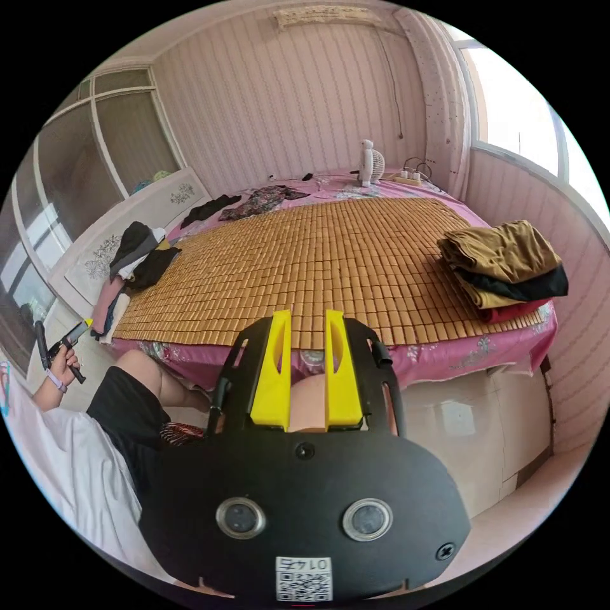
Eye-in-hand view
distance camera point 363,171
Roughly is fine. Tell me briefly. 1004 millimeters or so.
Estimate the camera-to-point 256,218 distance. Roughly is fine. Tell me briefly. Approximately 1000 millimeters.
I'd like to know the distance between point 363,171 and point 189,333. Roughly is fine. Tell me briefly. ~1402 millimeters
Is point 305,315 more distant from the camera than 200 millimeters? Yes
